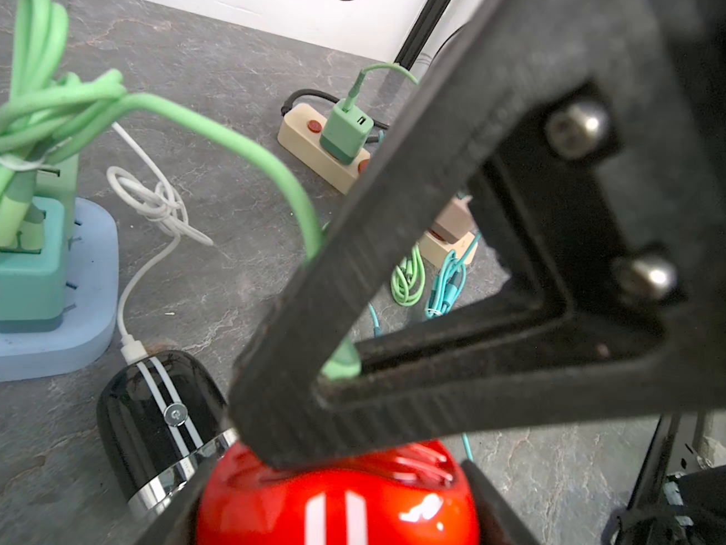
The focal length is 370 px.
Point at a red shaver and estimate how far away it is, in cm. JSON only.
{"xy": [327, 543], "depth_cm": 5.9}
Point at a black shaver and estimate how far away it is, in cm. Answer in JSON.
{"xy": [161, 420], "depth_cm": 17.6}
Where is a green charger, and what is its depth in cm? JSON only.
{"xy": [24, 283], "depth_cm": 15.2}
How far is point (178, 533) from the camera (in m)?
0.064
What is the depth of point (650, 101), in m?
0.042
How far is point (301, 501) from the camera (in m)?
0.061
